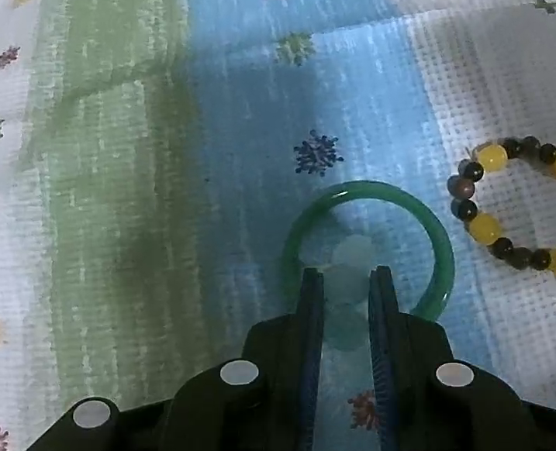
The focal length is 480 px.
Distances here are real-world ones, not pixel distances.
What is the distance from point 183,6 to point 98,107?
7.8 centimetres

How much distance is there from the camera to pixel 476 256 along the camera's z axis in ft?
0.633

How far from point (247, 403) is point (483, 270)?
147 mm

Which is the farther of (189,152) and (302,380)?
(189,152)

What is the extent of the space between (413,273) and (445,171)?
1.93 inches

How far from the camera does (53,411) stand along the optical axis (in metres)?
0.195

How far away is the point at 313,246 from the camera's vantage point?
0.206 metres

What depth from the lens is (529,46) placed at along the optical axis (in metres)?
0.211

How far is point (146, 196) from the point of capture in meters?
0.222

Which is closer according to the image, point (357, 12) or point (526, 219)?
point (526, 219)

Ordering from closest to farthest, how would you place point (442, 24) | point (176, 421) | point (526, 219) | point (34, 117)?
point (176, 421) < point (526, 219) < point (442, 24) < point (34, 117)

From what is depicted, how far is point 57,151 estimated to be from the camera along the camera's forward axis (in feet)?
0.773

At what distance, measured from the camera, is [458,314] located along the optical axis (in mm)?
188

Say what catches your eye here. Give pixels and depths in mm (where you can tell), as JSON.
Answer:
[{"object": "striped cloth", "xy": [151, 90], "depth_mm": 239}, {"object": "green bangle", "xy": [367, 253]}]

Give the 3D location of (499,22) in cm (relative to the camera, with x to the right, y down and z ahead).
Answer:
(11.7, -10.8, 21.8)

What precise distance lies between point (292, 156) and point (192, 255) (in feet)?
0.212

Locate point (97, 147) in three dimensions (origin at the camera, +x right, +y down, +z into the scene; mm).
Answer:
(-95, -38, 234)

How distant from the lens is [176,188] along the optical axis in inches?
8.73
